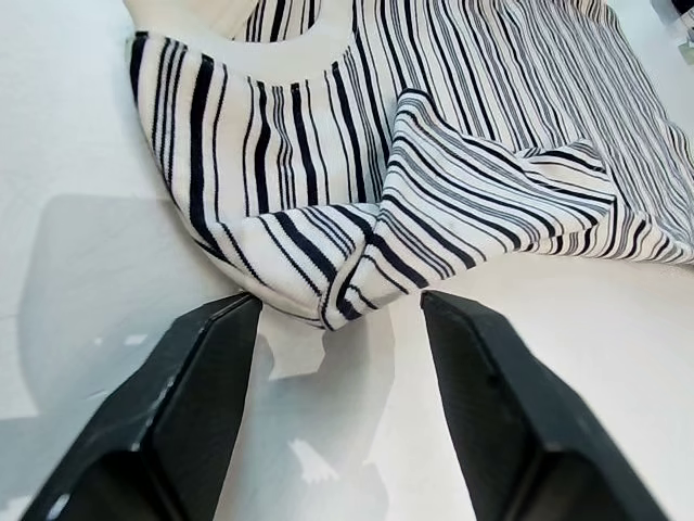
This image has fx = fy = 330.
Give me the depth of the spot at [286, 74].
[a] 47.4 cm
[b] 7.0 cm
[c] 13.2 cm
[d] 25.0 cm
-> c
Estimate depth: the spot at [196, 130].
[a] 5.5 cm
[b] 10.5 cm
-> b
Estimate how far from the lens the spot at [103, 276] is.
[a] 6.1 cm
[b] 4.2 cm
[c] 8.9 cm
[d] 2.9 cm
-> c
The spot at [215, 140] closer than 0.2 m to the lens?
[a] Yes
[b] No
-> a
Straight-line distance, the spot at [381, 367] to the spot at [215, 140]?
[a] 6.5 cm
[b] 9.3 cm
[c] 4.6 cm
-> b
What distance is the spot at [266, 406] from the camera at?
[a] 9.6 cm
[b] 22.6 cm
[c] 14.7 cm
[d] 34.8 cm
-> a
